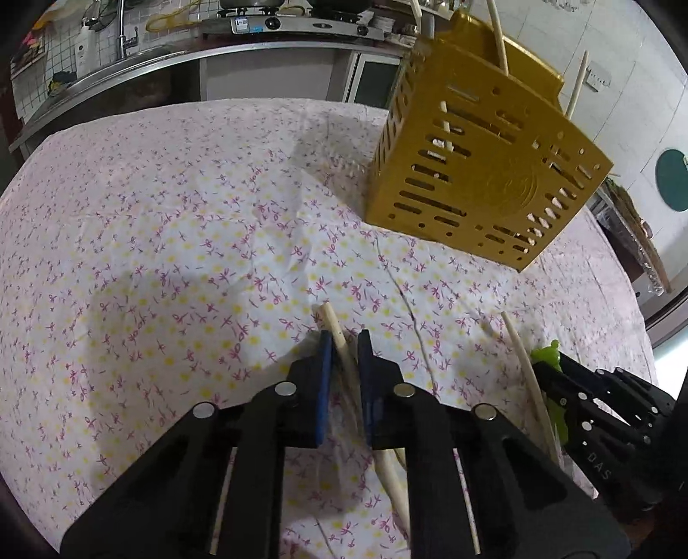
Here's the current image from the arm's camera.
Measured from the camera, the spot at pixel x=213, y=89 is 60 centimeters away.
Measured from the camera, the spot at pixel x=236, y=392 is 10 centimeters away.
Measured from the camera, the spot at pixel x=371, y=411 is 7 centimeters away.
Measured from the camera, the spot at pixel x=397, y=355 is 13 centimeters away.
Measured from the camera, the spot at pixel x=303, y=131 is 23 centimeters away.
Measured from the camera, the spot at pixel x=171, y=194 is 15 centimeters away.
